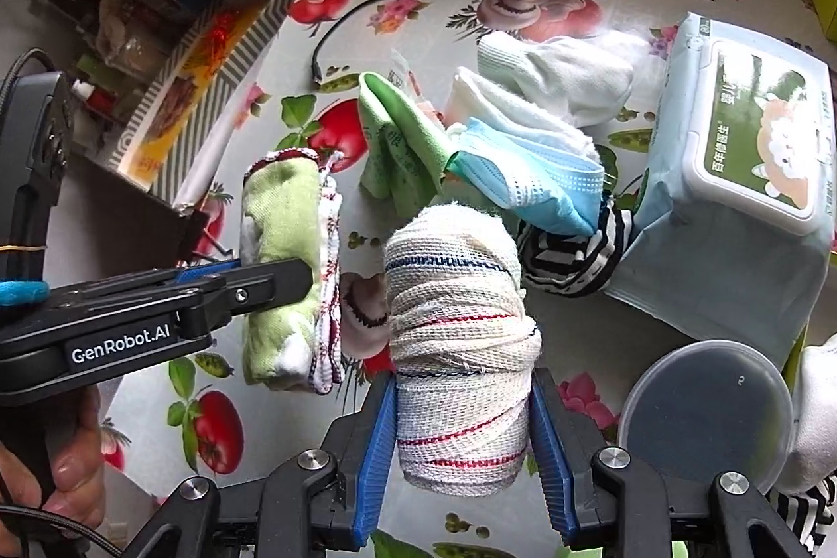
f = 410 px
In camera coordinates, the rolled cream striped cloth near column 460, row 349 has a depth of 10.2 cm.
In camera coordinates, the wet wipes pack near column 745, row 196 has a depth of 12.5 cm.
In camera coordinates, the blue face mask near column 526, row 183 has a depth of 14.5 cm.
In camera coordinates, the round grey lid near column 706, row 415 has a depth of 12.2 cm.
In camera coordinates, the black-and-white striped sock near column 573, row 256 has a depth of 17.9 cm.
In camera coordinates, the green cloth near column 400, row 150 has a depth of 21.1 cm.
